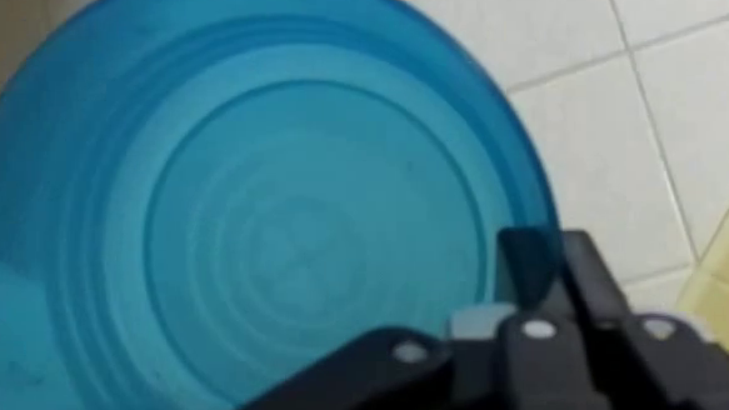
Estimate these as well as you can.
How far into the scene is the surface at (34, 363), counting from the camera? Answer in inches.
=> About 7.0 inches.
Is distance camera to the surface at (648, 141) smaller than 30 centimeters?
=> No.
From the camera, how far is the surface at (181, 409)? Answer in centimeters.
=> About 18.4 centimeters.
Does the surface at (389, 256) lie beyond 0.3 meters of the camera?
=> No.
